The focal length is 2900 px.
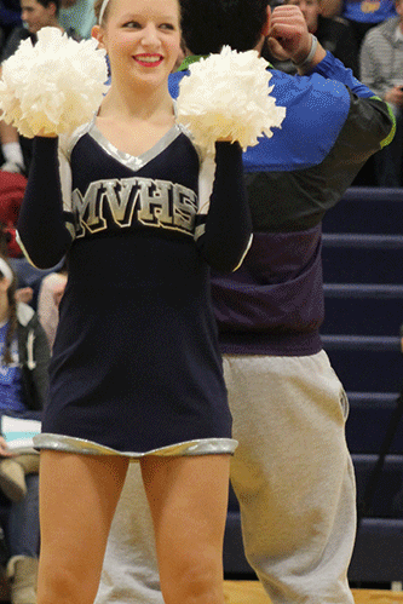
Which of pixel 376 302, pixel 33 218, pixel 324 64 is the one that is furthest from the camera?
pixel 376 302

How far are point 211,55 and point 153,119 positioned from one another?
155 millimetres

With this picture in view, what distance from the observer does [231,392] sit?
198 inches

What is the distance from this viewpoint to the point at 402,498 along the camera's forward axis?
38.7 ft

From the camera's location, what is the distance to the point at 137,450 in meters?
4.53

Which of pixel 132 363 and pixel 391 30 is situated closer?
pixel 132 363

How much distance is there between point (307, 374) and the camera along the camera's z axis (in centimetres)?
505

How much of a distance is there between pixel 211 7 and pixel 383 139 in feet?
1.38

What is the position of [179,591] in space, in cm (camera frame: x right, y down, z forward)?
(-3, 45, 454)

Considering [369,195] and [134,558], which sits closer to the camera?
[134,558]

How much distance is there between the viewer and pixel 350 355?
1361 cm

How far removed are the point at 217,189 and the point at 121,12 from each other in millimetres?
410

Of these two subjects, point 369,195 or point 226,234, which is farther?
point 369,195

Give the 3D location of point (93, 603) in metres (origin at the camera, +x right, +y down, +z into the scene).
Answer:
(-0.18, 0.51, 4.90)

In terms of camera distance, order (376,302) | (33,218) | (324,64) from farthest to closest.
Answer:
1. (376,302)
2. (324,64)
3. (33,218)

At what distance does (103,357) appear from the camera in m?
4.56

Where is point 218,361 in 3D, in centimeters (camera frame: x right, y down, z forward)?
(3, 10, 471)

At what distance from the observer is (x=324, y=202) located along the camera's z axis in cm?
518

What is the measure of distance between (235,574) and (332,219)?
407 centimetres

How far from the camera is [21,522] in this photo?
38.1ft

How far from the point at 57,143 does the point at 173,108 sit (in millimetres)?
383

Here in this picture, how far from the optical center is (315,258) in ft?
17.2

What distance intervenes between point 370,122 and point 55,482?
969mm
